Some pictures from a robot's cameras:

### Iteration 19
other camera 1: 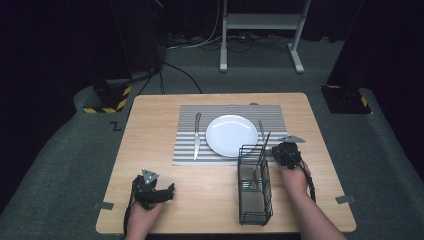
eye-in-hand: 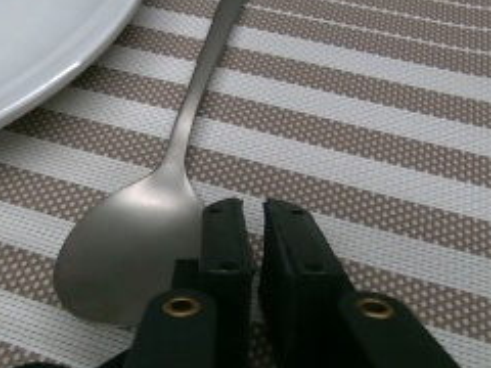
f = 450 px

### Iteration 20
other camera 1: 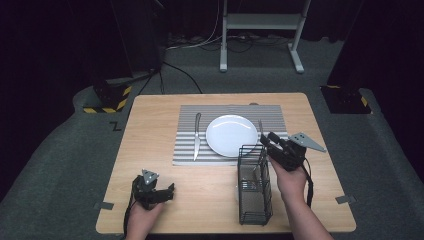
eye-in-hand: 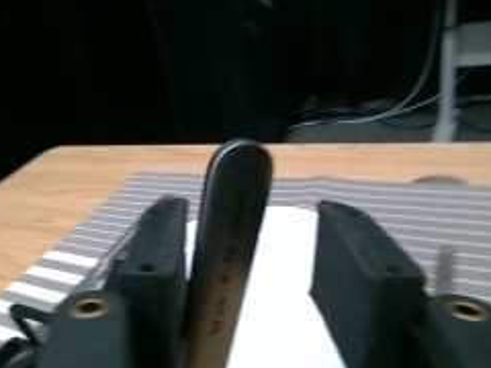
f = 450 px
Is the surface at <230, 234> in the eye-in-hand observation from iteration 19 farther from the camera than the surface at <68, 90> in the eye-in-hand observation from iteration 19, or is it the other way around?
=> The surface at <68, 90> in the eye-in-hand observation from iteration 19
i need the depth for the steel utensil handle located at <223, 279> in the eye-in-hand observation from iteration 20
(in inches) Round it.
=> 3 inches
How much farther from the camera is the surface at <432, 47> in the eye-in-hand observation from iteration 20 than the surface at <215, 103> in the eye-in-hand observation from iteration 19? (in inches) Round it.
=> 67 inches
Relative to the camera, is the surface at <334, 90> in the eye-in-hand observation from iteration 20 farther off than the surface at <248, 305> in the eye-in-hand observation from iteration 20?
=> Yes
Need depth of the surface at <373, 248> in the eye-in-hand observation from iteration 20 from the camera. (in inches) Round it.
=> 3 inches
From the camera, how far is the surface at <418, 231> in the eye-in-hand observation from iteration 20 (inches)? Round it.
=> 13 inches
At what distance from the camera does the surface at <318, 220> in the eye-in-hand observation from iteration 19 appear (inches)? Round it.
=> 5 inches
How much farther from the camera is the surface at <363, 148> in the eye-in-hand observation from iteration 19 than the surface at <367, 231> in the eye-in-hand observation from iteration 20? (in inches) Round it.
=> 2 inches
